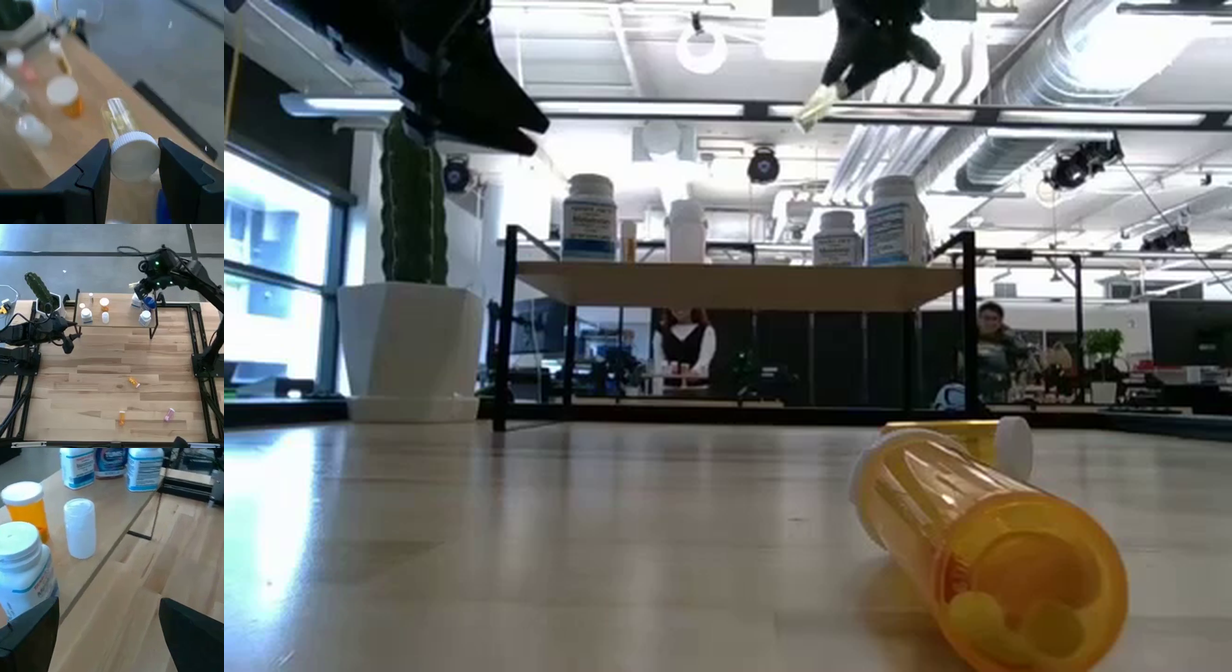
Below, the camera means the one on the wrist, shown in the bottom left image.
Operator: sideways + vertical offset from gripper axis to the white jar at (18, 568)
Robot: 6.2 centimetres to the left, then 0.5 centimetres up
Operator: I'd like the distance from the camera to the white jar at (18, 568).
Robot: 15.0 centimetres
